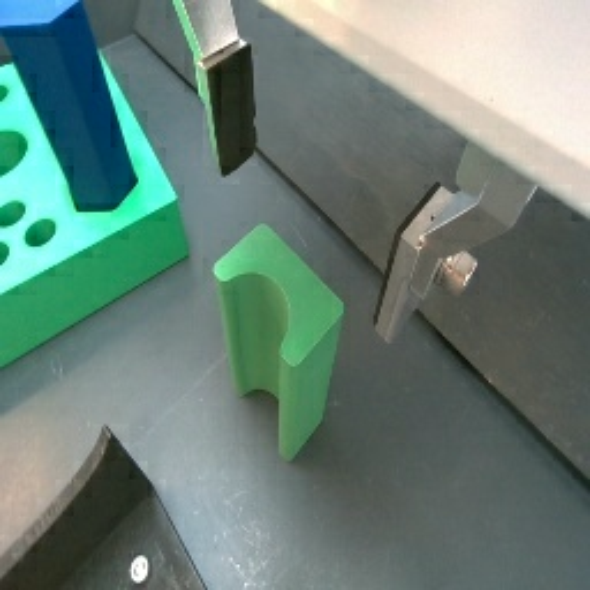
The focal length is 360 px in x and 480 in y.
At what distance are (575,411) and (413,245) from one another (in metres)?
0.20

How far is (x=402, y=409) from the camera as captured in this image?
0.25m

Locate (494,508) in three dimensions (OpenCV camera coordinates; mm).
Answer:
(130, 101, 225)

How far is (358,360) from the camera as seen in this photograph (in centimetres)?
27.1

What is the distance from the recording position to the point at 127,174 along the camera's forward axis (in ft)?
0.89

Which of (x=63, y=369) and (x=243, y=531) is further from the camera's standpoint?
(x=63, y=369)

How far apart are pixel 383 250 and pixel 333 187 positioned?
64mm

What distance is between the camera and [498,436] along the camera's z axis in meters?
0.25

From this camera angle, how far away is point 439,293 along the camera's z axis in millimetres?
274

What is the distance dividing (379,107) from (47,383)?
11.89 inches

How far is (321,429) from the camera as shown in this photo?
9.69 inches

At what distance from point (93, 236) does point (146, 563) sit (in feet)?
0.54

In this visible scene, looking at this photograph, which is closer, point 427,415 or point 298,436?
point 298,436

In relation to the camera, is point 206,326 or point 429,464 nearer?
point 429,464

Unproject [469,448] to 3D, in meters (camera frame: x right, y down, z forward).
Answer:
(0.122, 0.078, 0.242)

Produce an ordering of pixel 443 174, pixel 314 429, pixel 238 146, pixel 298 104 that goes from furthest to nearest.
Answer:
pixel 298 104, pixel 443 174, pixel 314 429, pixel 238 146

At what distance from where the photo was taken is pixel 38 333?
10.35 inches

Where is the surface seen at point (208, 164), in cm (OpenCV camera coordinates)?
(-8.2, -10.0, 36.9)

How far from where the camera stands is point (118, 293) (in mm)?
289

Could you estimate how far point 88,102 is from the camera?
223 mm

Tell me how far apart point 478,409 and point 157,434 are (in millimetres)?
224

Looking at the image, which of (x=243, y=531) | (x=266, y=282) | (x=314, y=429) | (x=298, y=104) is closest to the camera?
(x=266, y=282)

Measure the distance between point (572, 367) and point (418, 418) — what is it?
3.89 inches
